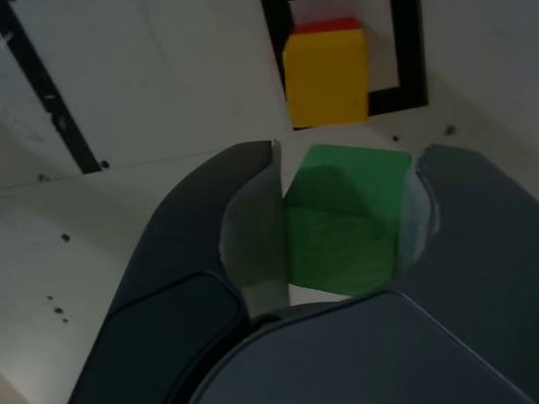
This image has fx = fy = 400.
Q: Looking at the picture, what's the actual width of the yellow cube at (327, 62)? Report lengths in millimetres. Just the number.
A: 43
